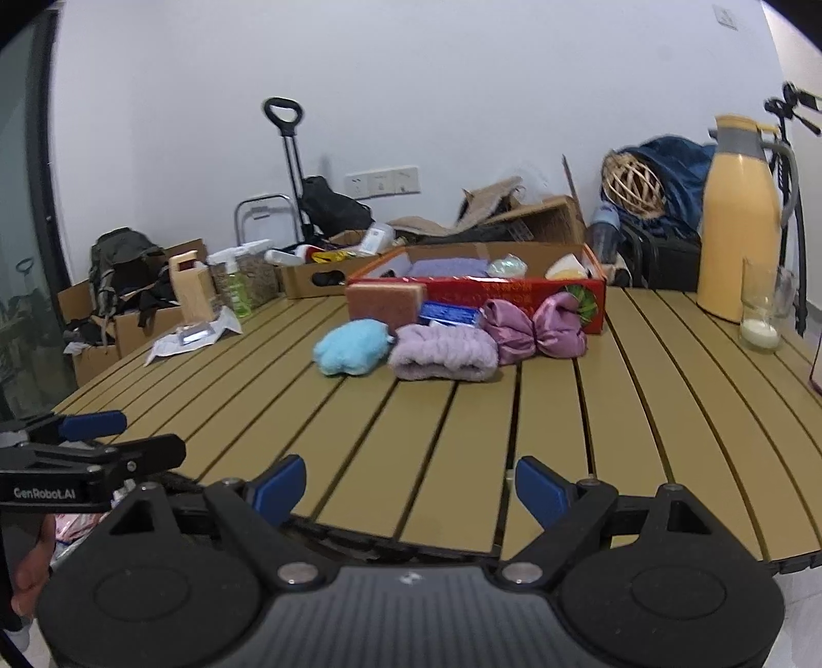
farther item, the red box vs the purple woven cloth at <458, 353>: the red box
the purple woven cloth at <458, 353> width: 2.1 inches
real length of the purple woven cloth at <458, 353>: 4.0 inches
